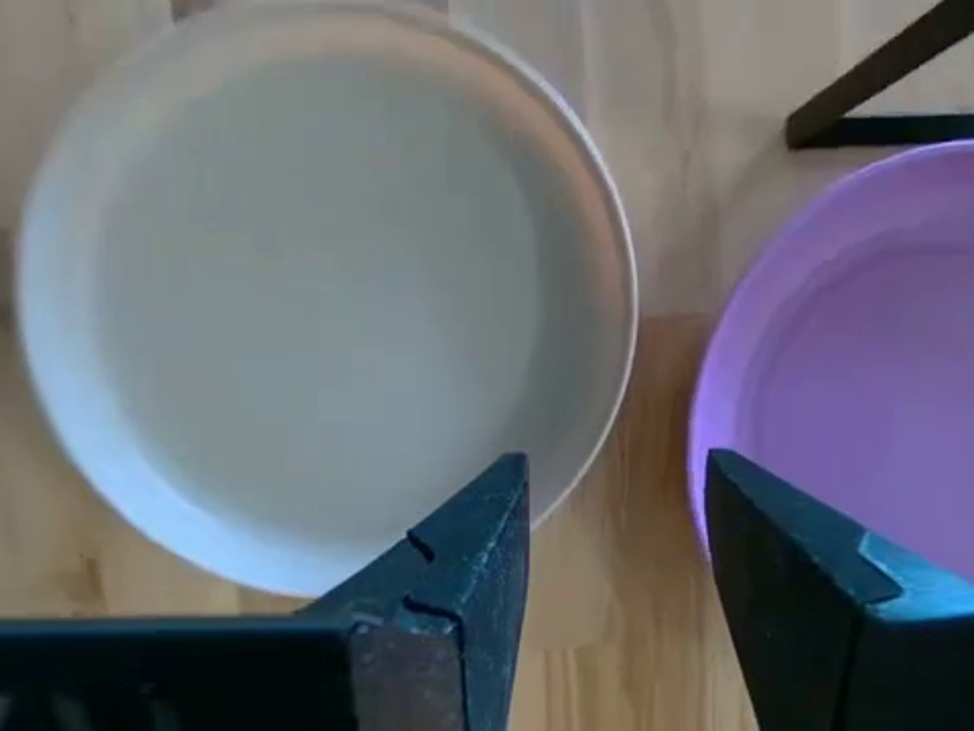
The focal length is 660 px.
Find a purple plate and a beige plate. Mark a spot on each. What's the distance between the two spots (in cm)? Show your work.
Purple plate: pixel (952, 346), depth ~ 23.8 cm
Beige plate: pixel (323, 285), depth ~ 22.1 cm
Difference in the image plane ~ 22.3 cm
Depth difference = 23.8 - 22.1 = 1.7 cm
Distance = sqrt(difference in the image plane**2 + depth difference**2) = sqrt(22.3**2 + 1.7**2) = 22.4 cm
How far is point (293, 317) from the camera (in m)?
0.22
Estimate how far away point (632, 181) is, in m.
0.23
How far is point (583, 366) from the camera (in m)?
0.23
